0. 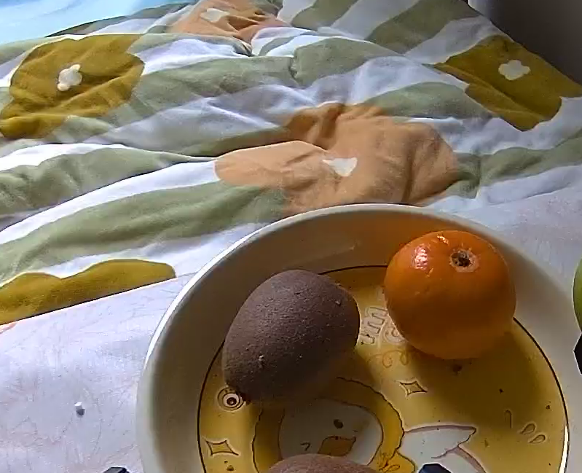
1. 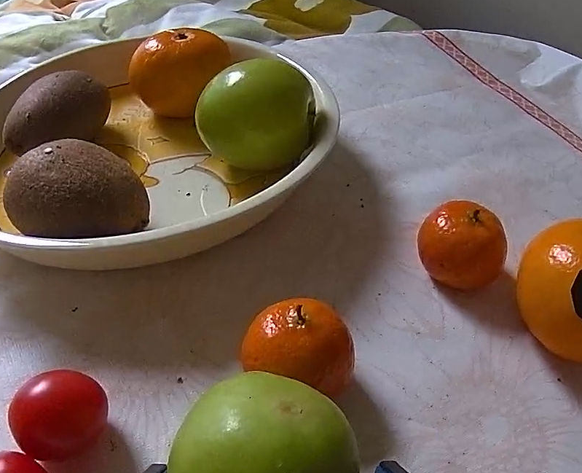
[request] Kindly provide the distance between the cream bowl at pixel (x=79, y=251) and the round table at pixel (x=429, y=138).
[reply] 20.8 centimeters.
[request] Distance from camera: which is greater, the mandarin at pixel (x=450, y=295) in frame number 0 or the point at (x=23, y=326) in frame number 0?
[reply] The point at (x=23, y=326) in frame number 0.
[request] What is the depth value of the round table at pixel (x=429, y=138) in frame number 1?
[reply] 30.8 centimeters.
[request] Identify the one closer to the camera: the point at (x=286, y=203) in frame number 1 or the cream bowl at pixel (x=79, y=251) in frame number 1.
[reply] The cream bowl at pixel (x=79, y=251) in frame number 1.
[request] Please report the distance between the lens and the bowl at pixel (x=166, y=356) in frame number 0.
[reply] 21.0 centimeters.
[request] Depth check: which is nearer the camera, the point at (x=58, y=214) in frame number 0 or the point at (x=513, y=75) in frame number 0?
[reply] The point at (x=58, y=214) in frame number 0.
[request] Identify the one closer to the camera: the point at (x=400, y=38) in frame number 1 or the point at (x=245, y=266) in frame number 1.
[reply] The point at (x=245, y=266) in frame number 1.
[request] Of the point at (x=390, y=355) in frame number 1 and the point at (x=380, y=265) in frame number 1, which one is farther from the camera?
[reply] The point at (x=380, y=265) in frame number 1.
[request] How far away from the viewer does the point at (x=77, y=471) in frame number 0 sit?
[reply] 20.5 centimeters.
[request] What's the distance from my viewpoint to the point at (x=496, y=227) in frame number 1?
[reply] 21.0 centimeters.
